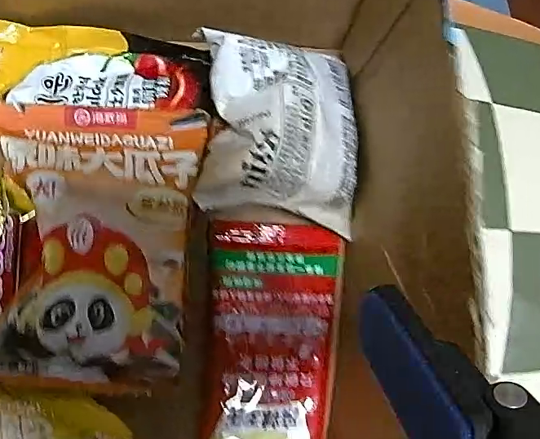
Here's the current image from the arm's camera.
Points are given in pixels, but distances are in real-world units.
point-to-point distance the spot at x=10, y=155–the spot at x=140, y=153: 0.050 meters
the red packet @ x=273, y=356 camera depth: 0.234 meters
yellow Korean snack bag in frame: Yep
